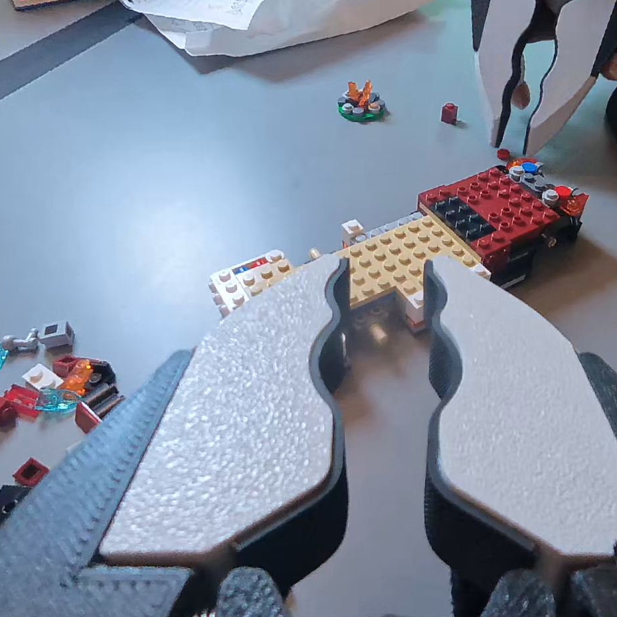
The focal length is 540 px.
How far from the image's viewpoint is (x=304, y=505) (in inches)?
2.75

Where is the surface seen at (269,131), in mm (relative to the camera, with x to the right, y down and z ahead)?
(-21, -117, 358)

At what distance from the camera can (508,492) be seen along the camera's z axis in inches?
2.65

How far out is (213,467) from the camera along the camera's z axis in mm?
77

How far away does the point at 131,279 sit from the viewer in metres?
0.274

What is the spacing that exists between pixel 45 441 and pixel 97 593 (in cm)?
17.2

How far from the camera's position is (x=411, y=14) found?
18.95 inches

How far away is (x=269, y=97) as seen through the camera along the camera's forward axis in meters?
0.390

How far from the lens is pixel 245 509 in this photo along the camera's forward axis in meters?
0.070

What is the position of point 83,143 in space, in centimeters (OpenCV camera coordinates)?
(-13.7, -10.5, 36.3)

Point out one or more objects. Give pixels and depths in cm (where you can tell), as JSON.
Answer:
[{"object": "grey bench", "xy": [97, 186], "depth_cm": 32.9}, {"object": "dark red brick", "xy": [449, 113], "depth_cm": 34.3}, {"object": "brick model", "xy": [441, 248]}]

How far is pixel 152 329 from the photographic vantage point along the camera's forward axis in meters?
0.251
